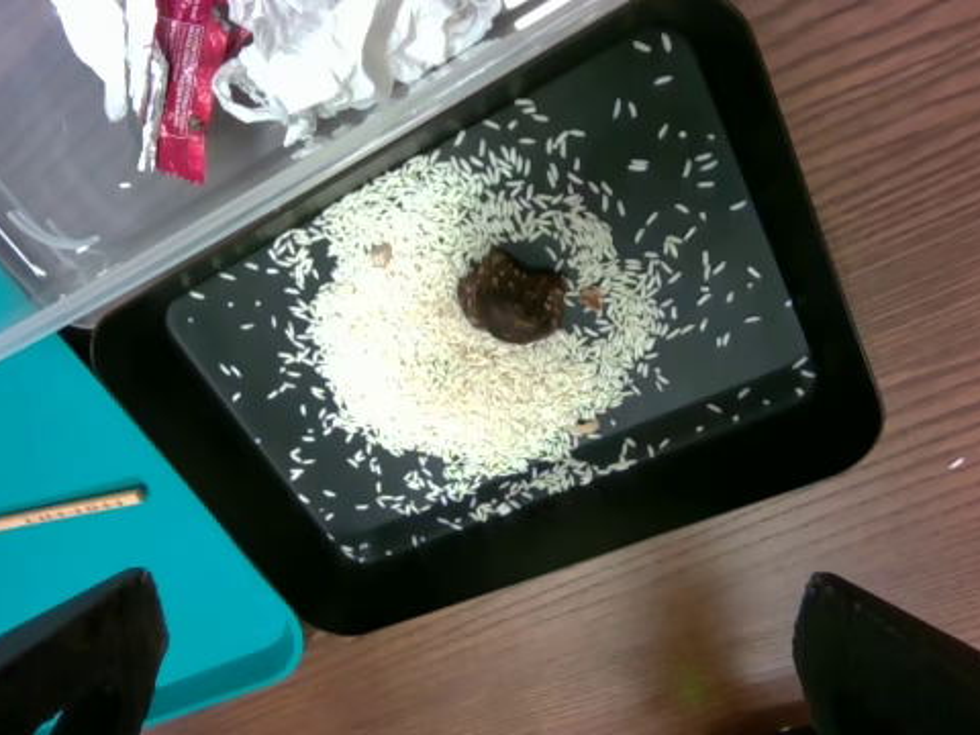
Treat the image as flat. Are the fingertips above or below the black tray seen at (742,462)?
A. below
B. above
A. below

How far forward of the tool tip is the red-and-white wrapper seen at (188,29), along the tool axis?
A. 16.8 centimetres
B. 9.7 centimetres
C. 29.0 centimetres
A. 16.8 centimetres

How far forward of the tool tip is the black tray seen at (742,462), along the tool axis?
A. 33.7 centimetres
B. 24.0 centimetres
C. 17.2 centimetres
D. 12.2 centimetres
C. 17.2 centimetres

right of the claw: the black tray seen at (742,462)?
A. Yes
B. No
A. Yes

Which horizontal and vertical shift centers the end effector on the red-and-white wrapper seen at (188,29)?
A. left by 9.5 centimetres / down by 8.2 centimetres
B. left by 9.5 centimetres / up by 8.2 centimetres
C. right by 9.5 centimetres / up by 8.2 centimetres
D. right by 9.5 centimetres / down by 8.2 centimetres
B. left by 9.5 centimetres / up by 8.2 centimetres

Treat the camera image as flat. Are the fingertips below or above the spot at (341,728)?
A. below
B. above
B. above

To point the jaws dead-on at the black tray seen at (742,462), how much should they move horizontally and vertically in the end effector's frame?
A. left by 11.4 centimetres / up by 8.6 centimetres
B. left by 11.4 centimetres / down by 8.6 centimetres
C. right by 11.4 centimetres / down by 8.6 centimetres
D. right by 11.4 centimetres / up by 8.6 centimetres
C. right by 11.4 centimetres / down by 8.6 centimetres

